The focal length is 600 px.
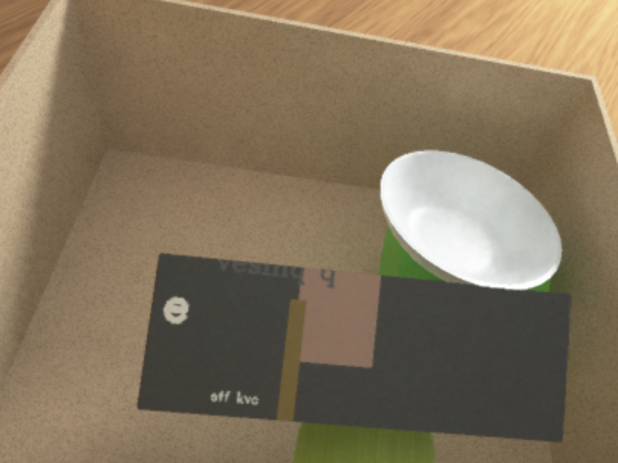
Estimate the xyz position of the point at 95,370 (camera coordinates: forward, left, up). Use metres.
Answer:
(0.445, 0.148, -0.097)

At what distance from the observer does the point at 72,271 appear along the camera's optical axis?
1.605 ft

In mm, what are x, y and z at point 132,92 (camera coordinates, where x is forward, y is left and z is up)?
(507, 143, 115)

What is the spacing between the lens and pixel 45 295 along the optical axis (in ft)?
1.558

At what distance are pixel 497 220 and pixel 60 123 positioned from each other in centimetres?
33.1

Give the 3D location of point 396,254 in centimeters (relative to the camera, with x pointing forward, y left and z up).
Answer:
(43.4, -6.5, -1.7)

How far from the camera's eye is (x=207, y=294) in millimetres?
237

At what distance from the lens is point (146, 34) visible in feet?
1.502

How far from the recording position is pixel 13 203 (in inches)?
15.87

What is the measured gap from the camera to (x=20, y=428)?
1.372ft

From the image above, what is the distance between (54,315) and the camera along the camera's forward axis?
46.6 cm

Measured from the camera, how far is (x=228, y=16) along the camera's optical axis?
436mm

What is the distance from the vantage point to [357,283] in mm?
236
